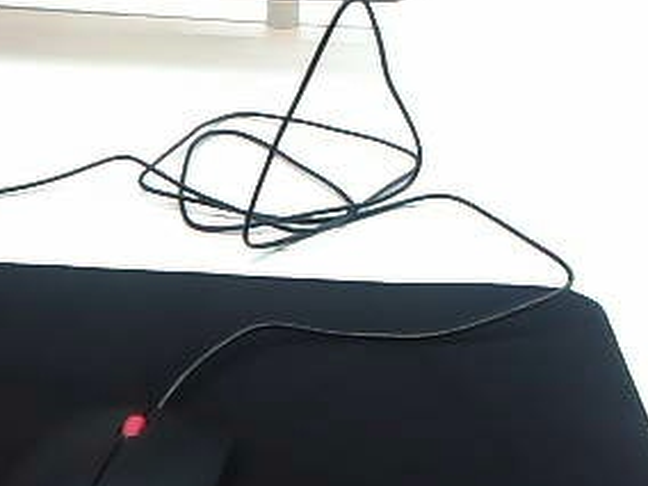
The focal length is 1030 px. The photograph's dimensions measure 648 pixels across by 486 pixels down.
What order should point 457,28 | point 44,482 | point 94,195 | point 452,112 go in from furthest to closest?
point 457,28
point 452,112
point 94,195
point 44,482

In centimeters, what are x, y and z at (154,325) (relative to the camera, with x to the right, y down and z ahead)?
(-6.5, 3.1, 39.0)

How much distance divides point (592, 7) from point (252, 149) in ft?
1.209

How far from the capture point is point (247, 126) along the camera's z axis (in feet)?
1.863

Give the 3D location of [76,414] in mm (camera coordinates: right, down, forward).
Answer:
(-77, 53, 319)

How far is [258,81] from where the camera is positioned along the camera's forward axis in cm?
62.7

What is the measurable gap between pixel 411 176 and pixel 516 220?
0.060 m

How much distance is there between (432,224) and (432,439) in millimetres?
157

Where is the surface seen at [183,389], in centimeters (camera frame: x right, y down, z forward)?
(-4.9, 5.1, 35.8)

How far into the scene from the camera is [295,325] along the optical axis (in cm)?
39.5

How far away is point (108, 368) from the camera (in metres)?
0.365

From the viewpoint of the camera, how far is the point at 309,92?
24.28 inches

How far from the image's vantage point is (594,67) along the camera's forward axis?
0.677 meters

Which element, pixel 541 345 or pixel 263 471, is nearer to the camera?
pixel 263 471

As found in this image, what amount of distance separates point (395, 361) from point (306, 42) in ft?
1.187

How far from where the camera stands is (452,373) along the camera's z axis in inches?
14.83

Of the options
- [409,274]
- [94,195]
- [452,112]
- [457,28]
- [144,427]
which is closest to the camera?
[144,427]

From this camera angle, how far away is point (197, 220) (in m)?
0.473

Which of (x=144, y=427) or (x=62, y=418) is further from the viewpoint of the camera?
(x=62, y=418)

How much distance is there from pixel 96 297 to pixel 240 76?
0.263 meters

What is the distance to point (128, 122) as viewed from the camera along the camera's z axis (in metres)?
0.566

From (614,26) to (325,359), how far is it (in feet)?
1.553

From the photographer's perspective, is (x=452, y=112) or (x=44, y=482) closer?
(x=44, y=482)
